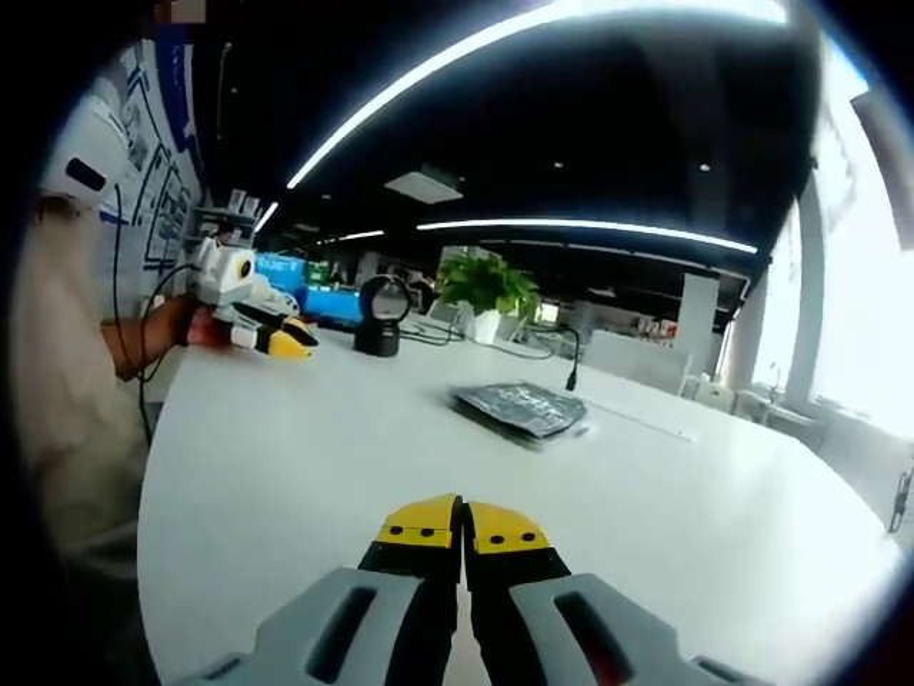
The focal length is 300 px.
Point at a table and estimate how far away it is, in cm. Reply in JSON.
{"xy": [286, 472], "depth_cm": 14.1}
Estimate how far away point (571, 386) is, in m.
0.556
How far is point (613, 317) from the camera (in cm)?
464.1
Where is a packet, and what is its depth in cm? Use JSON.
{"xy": [521, 408], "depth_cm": 33.5}
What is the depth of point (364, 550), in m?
0.106
